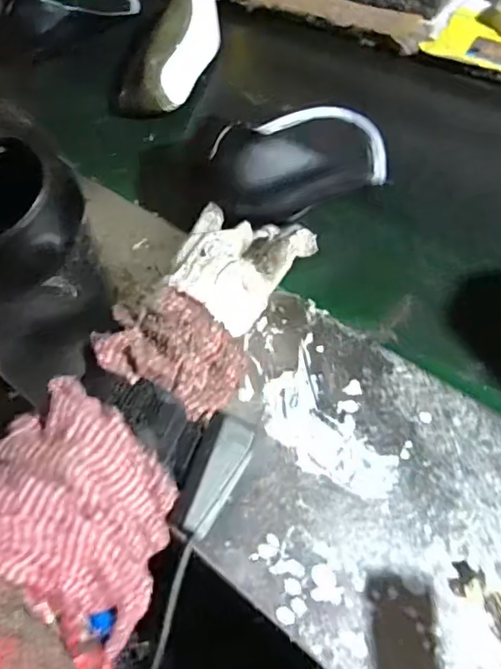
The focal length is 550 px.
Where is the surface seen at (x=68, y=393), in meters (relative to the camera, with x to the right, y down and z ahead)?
(-0.107, 0.031, 0.330)

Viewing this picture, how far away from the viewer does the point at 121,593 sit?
315 millimetres

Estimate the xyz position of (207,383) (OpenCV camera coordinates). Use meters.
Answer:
(-0.029, 0.029, 0.377)

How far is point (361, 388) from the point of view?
0.48m

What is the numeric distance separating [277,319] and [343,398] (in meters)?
0.09

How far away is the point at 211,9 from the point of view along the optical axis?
0.75 meters

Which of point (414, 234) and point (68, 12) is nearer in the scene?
point (414, 234)

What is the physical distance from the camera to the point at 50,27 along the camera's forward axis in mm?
721

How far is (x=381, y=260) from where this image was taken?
56.4 cm

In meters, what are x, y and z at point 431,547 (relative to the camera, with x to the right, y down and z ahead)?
(0.121, 0.137, 0.423)

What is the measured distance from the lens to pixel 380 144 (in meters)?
0.64

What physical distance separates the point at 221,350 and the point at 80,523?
0.419 ft

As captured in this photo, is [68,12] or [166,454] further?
[68,12]

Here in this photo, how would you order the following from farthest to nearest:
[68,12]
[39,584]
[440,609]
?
[68,12] → [440,609] → [39,584]

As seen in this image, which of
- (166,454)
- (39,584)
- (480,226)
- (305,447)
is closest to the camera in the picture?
(39,584)

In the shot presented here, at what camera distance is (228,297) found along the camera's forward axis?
1.339ft

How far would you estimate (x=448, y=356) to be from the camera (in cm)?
51.3

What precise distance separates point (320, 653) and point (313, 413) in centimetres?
15.1

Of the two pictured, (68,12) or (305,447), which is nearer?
(305,447)

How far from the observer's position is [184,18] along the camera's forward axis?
69.2cm

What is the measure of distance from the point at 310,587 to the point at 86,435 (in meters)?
0.20

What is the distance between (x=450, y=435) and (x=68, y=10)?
72.8 cm

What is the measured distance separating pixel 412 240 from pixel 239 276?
0.25 metres
